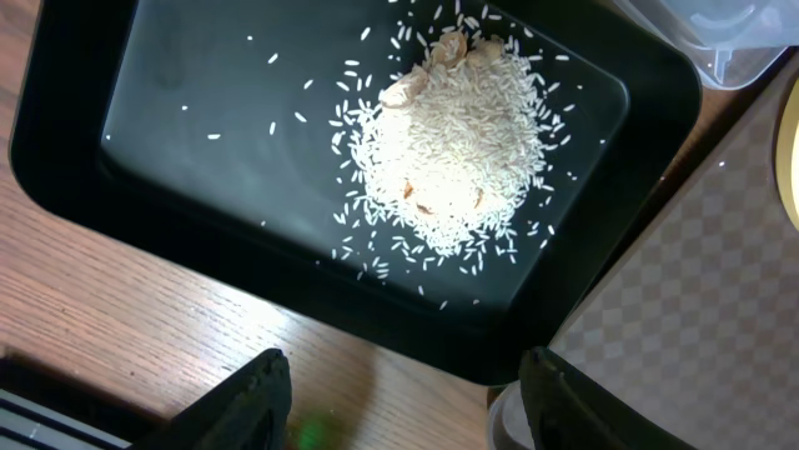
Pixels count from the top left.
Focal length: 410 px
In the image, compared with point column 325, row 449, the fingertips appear higher.
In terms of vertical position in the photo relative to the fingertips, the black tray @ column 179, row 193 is further up.
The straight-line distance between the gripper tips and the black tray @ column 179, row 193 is 183 mm.
